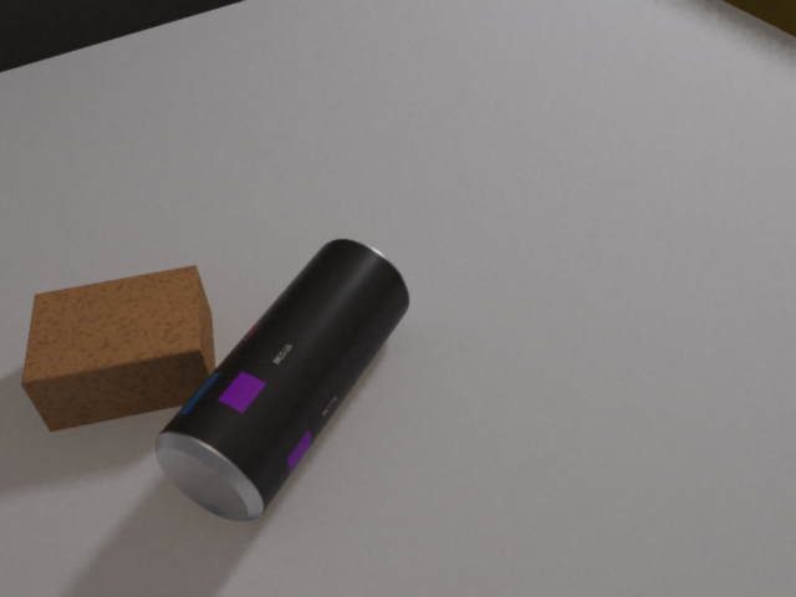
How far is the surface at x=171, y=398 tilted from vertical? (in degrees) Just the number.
0
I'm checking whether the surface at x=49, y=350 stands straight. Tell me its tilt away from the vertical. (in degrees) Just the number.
90
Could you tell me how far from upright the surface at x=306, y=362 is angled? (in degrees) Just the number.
54
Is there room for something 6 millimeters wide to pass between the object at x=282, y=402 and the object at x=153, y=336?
yes
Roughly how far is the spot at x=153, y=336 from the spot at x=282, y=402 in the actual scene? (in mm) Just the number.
82
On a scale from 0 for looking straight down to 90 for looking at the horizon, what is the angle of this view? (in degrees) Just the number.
45
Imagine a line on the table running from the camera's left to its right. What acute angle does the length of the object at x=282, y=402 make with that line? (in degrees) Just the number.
62
